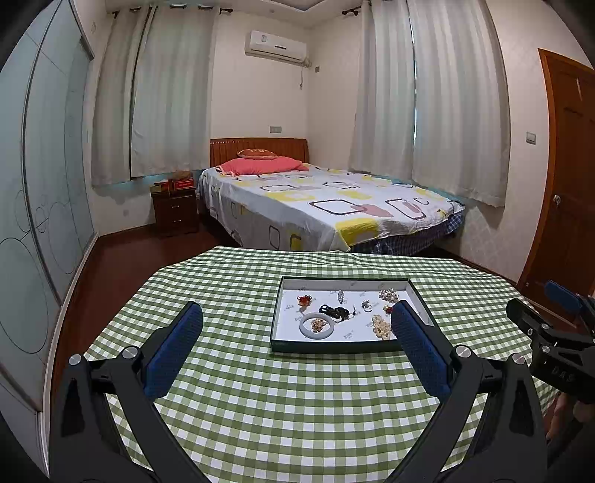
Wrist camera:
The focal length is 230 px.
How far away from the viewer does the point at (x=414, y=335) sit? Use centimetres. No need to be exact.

8 cm

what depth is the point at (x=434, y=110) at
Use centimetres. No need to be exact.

144 cm

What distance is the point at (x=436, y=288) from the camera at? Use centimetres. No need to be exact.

56 cm

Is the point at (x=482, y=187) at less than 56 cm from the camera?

no

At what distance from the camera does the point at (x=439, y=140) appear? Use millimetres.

1499 mm

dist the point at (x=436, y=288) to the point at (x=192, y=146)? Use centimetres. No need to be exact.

250 cm

